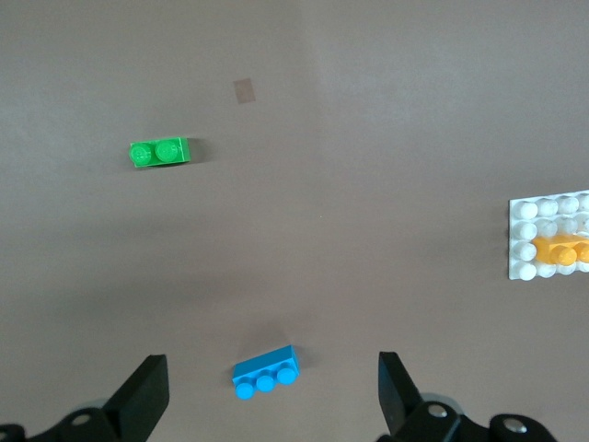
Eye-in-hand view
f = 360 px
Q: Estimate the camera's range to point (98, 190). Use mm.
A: About 486mm
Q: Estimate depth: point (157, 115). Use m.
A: About 0.472m
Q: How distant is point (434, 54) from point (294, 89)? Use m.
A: About 0.198m
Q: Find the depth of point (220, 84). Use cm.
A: About 47.0cm
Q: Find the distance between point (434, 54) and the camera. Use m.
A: About 0.482m
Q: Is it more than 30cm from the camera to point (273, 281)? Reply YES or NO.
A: YES
